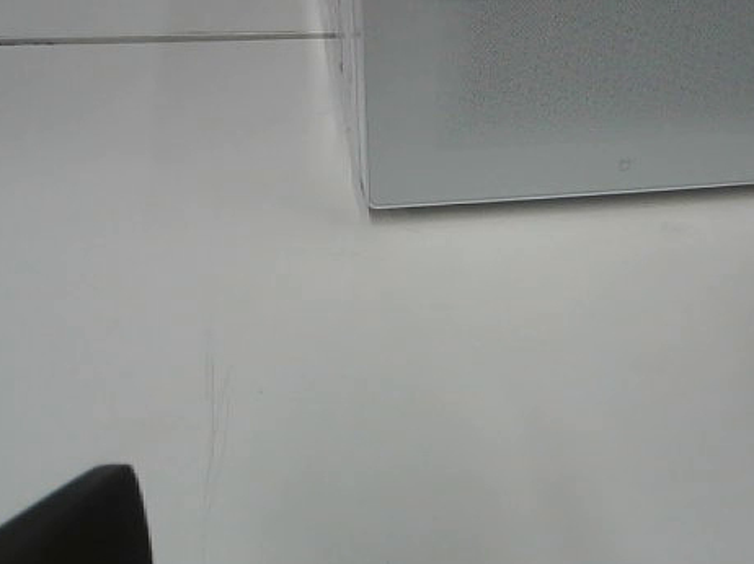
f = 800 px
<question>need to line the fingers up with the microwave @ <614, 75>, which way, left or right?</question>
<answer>right</answer>
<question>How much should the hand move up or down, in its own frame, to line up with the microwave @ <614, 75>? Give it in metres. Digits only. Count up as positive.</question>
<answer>+0.035</answer>
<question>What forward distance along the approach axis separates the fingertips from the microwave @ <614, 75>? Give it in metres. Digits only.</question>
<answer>0.408</answer>
